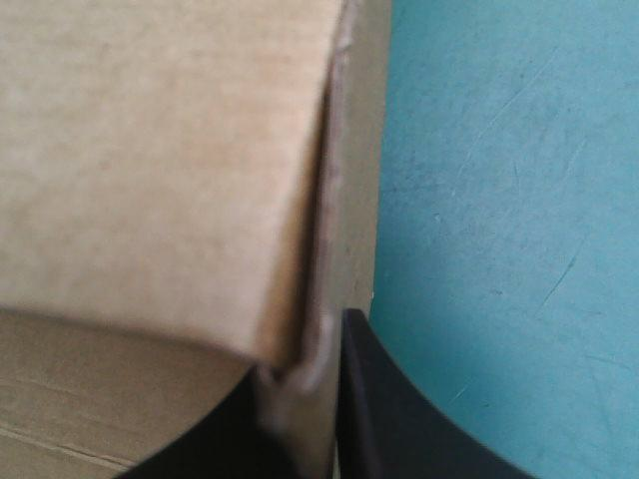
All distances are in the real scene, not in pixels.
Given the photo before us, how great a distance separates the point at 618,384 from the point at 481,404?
0.201 feet

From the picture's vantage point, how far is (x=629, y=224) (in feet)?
0.787

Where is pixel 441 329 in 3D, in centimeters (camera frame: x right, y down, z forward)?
(6.3, 5.8, 25.1)

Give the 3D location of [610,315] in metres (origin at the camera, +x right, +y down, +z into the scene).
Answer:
(0.137, 0.047, 0.234)

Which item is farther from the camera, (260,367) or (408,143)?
(408,143)

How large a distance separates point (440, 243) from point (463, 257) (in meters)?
0.013

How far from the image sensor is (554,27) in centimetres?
26.8

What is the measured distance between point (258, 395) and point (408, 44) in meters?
0.250

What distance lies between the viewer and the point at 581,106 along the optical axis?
0.841ft

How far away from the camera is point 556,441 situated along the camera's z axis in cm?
22.9

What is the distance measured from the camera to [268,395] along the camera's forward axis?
0.080 meters

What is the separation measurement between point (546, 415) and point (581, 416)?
15 millimetres

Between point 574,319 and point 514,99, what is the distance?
11.7 centimetres

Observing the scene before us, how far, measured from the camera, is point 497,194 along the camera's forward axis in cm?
25.8

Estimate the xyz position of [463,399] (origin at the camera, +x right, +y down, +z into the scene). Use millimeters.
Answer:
(71, 90, 242)

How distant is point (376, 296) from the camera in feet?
0.861

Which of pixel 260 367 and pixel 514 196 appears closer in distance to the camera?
pixel 260 367

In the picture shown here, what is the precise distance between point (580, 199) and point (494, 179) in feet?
0.136

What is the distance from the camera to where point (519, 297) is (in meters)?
0.245

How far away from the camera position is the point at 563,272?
243mm
